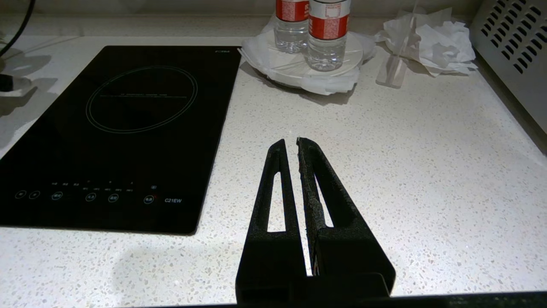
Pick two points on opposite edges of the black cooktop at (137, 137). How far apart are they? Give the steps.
True size ≈ 30.6 cm
Edges: (27, 132), (218, 141)
Size in the image = √((218 − 27)² + (141 − 132)²) = 191 px
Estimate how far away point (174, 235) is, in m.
0.319
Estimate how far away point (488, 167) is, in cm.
37.6
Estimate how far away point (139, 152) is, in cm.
39.7
